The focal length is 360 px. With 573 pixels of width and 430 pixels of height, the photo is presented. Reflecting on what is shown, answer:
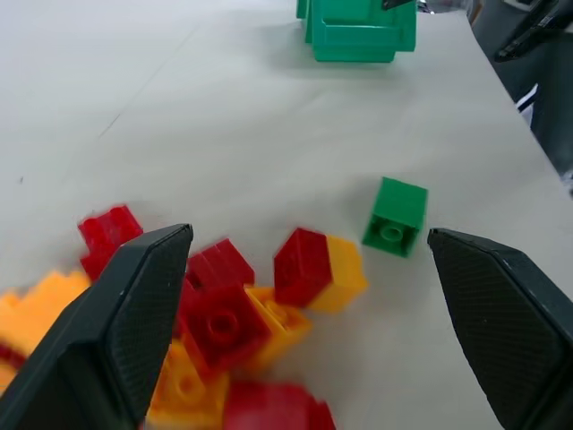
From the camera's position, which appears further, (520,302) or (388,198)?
(388,198)

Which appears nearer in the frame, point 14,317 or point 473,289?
point 473,289

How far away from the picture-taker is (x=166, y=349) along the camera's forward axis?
81mm

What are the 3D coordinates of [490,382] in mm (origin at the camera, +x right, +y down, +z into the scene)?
(43, 35, 74)

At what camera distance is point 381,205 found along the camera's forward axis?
21.3 centimetres

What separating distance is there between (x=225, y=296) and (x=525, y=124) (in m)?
0.358

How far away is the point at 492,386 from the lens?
73 millimetres

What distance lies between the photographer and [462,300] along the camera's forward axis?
86mm

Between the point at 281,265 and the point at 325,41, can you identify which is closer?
the point at 281,265

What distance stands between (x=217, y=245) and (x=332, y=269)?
0.201 feet

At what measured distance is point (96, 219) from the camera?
20.4 cm

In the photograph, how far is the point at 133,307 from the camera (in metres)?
0.064

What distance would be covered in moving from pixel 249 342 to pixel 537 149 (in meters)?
0.322

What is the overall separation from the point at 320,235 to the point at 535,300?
0.118 m

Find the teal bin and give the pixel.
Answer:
(358,40)

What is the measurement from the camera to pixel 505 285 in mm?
70

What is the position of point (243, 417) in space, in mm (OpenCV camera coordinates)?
(-16, 75, 131)

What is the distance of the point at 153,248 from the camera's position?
0.255ft
